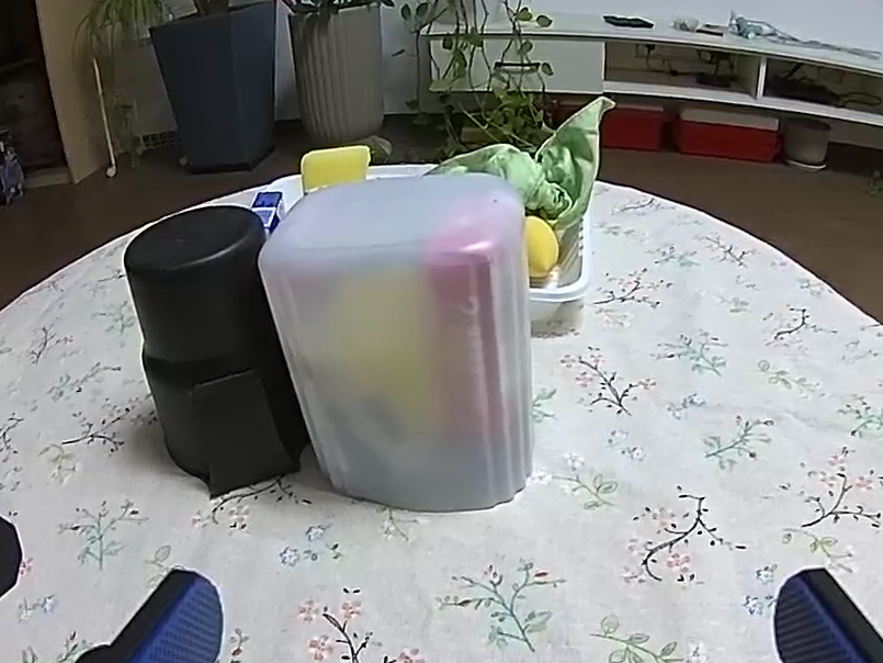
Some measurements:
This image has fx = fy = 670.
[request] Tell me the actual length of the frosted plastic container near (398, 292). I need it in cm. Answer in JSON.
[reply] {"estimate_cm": 14.5}
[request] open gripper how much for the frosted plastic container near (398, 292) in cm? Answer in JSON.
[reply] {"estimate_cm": 9.8}
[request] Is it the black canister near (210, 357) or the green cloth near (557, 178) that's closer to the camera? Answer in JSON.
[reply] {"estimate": "black canister"}
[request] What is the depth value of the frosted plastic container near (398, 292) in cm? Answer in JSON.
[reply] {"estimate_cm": 24.1}
